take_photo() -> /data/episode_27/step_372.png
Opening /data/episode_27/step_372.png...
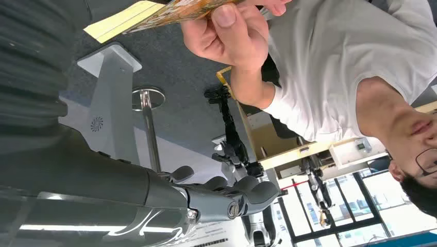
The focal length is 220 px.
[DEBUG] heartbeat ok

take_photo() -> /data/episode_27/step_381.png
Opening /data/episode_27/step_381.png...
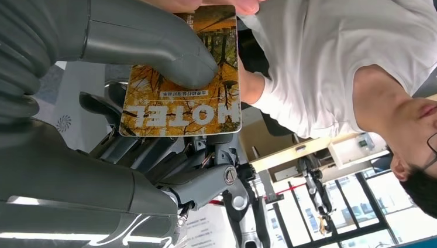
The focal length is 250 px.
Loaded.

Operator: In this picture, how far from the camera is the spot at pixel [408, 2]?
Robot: 24.6 in
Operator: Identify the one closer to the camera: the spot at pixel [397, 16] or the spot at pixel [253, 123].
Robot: the spot at pixel [397, 16]
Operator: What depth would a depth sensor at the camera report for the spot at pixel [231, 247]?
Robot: 260.5 in
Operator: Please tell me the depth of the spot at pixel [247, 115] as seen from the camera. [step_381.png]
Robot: 118.1 in
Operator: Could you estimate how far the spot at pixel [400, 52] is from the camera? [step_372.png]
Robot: 22.3 in
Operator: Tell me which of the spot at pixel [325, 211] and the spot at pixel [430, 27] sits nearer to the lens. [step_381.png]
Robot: the spot at pixel [430, 27]
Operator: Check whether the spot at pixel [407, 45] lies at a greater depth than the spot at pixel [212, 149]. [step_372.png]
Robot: no
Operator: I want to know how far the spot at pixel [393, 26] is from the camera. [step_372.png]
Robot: 23.1 in
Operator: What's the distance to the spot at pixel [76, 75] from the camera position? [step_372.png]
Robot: 66.1 in
